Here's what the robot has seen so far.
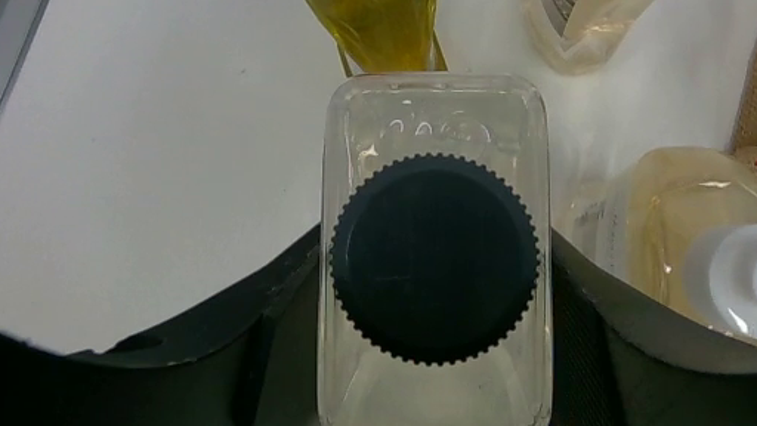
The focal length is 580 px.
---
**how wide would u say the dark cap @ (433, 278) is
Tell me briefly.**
Width-wise, the dark cap @ (433, 278) comes in at 0.035 m.

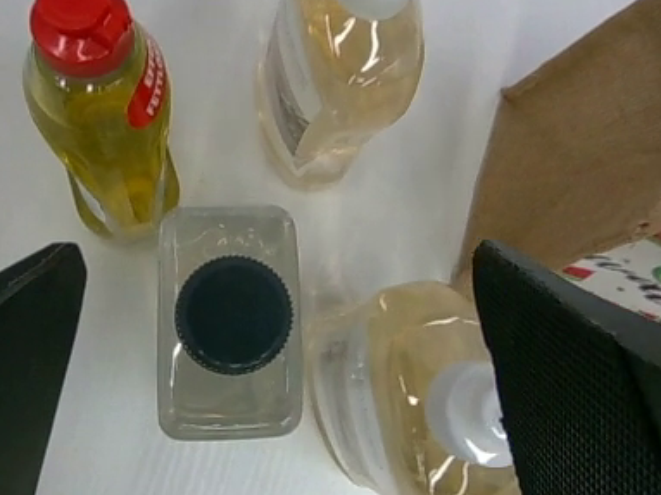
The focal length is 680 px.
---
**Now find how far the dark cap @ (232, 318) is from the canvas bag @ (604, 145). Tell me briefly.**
As the crow flies, the canvas bag @ (604, 145) to the dark cap @ (232, 318) is 0.207 m.

